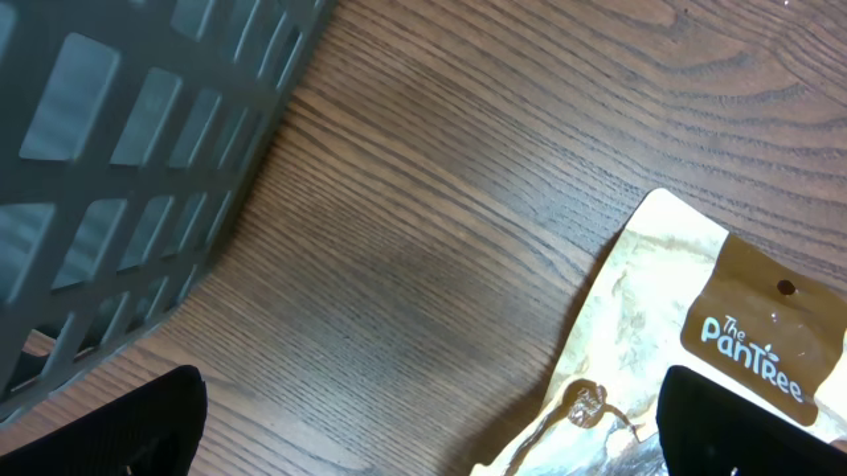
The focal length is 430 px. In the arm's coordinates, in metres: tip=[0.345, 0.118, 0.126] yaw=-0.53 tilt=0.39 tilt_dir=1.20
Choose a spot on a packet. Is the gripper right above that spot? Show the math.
Packet: pixel (695, 304)
Going straight down, the gripper lands at: (440, 286)
Gap right in the image ≈ 0.118 m
Gap up in the image ≈ -0.002 m
Image right, in the arm's axes = (cos(yaw), sin(yaw)) = (cos(-0.53), sin(-0.53)) = (0.863, -0.506)
Image up, in the arm's axes = (-sin(yaw), cos(yaw)) = (0.506, 0.863)
Move = gap right * image right + gap up * image up = 0.118 * (0.863, -0.506) + (-0.002) * (0.506, 0.863) = (0.101, -0.061) m
Target = tip + move = (0.345, 0.118) + (0.101, -0.061) = (0.446, 0.057) m
Length of the move = sqrt(0.101^2 + (-0.061)^2) = 0.118 m
Lined up (within 0.02 m)? 0.118 >= 0.02, so no
